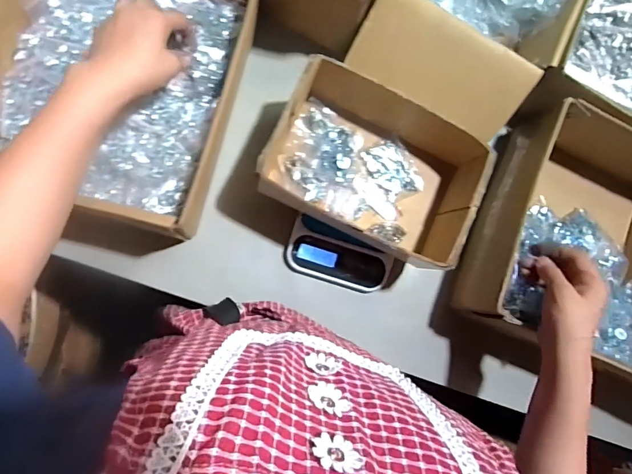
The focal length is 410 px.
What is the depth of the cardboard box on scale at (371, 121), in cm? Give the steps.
Edges: (279, 118), (475, 216)
Physical span ≈ 28.9 cm
Span in pixels = √((475 − 279)² + (216 − 118)²) = 219 px
Distance from the camera = focal length × physical span ÷ span in pixels = 410 × 28.9 ÷ 219 = 54.1 cm
